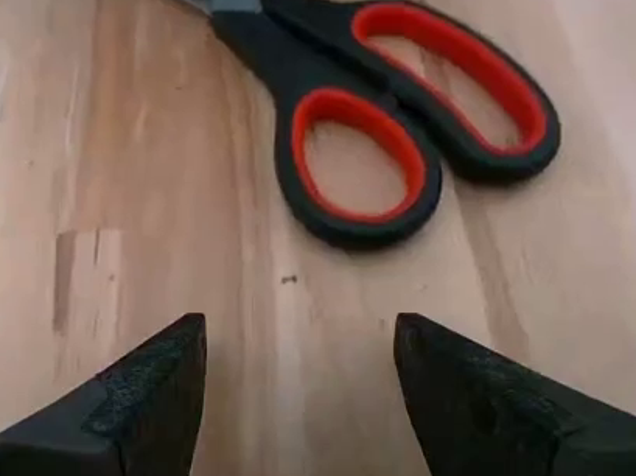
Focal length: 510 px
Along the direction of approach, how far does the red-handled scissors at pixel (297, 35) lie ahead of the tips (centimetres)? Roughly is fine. about 7 centimetres
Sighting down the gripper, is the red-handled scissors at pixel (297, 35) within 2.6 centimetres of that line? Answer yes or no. no
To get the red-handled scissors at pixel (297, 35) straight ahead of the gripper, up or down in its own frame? up
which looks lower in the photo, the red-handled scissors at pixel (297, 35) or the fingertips the fingertips
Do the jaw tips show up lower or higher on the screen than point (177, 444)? higher
